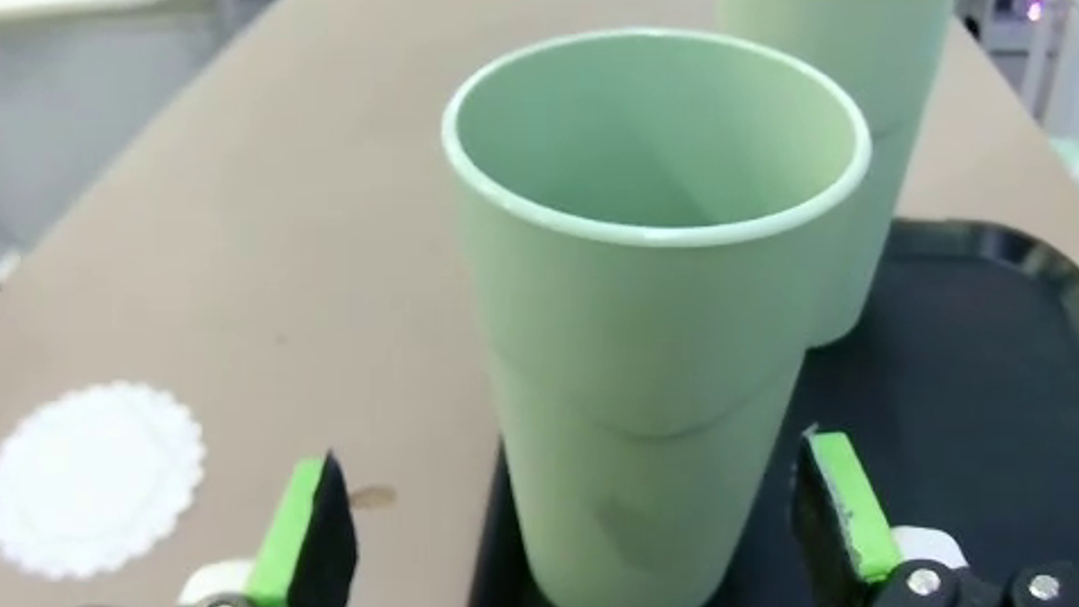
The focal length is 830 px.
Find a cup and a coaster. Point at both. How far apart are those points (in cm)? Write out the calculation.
Cup: pixel (653, 177), depth ≈ 22.1 cm
Coaster: pixel (89, 483), depth ≈ 28.4 cm
Gap in the image plane ≈ 23.4 cm
Depth gap = 28.4 - 22.1 = 6.3 cm
Distance = sqrt(gap in the image plane^2 + depth gap^2) = sqrt(23.4^2 + 6.3^2) = 24.2 cm
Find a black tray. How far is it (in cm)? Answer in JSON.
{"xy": [987, 388], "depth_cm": 29.6}
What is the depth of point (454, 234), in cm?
41.0
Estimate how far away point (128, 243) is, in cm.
41.9
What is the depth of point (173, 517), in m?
0.272
